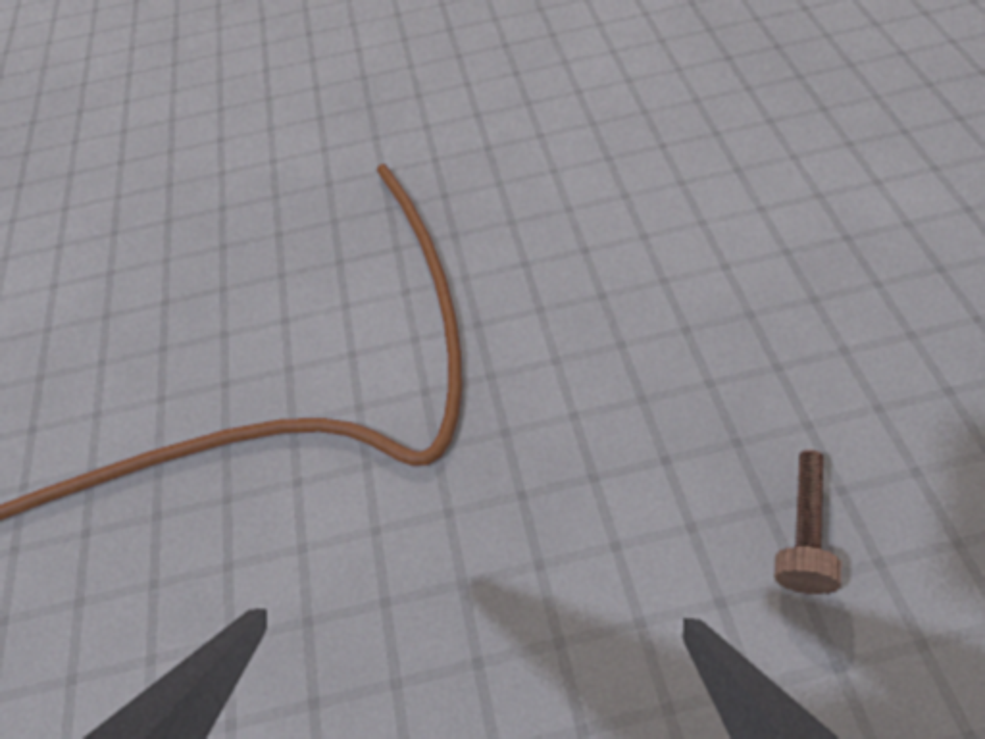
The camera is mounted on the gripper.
What movement along the gripper's own three axes takes its tips to point (733, 349)?
7.3 cm right, 4.3 cm up, 9.2 cm forward.
offset fingertips→point (416, 320), gripper frame, all three axes
1.9 cm left, 5.0 cm up, 11.2 cm forward.
Is the target, the bolt, left or right of where the fingers are?
Right.
For point (141, 682), what's the left/right correction for the gripper?
8.1 cm left.
vertical distance from gripper axis to point (141, 682) (tool frame)?
3.5 cm down.
